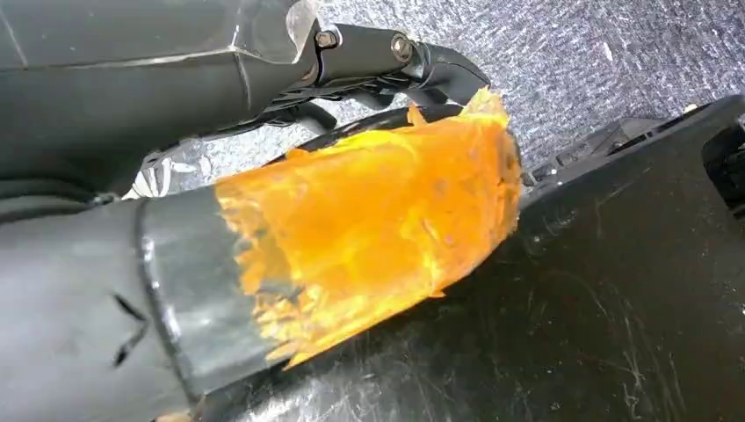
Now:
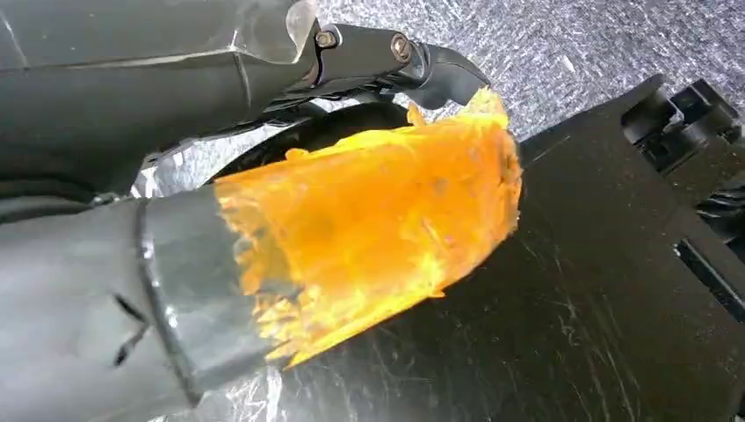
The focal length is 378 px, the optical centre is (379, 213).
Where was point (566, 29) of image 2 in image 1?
[612, 13]
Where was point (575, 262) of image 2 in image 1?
[644, 320]
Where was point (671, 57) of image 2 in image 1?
[719, 59]
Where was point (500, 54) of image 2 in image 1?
[536, 30]
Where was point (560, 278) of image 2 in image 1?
[628, 338]
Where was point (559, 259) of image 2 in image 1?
[628, 316]
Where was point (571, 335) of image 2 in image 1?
[633, 406]
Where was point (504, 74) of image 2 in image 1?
[536, 53]
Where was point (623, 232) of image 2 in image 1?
[694, 287]
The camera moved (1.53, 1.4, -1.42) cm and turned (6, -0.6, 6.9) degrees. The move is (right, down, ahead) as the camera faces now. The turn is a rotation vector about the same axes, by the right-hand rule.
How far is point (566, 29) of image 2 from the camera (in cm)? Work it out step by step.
In image 1: (612, 13)
Lens distortion: small
Without the rotation = (612, 13) rotated by (-6, 0.6, -6.9) degrees = (583, 35)
Parallax in x = 583 - 566 = 17 px
Pixels from centre = 583 - 379 = 204 px
Depth = (focal length * move right - pixels from centre * move ahead) / parallax = (378 * 1.53 - 204 * (-1.42)) / 17 = (578.34 - (-289.68)) / 17 = 868.02 / 17 = 51.1 cm
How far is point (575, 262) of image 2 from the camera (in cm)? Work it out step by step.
In image 1: (644, 320)
Lens distortion: small
Without the rotation = (644, 320) rotated by (-6, 0.6, -6.9) degrees = (672, 330)
Parallax in x = 672 - 575 = 97 px
Pixels from centre = 672 - 379 = 293 px
Depth = (focal length * move right - pixels from centre * move ahead) / parallax = (378 * 1.53 - 293 * (-1.42)) / 97 = (578.34 - (-416.06)) / 97 = 994.4 / 97 = 10.3 cm
